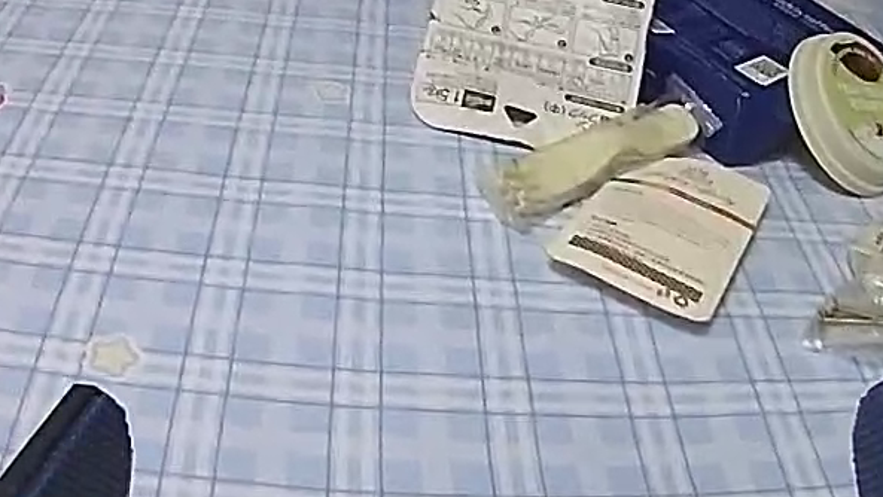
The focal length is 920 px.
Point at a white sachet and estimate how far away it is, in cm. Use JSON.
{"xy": [657, 247], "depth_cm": 36.3}
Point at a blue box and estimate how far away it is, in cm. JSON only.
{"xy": [754, 46], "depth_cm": 48.0}
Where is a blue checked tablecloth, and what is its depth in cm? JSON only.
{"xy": [195, 180], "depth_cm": 37.3}
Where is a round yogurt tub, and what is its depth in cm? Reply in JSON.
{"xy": [853, 113], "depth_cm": 43.5}
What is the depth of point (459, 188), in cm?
40.0
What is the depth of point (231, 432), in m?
0.27
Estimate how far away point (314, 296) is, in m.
0.33
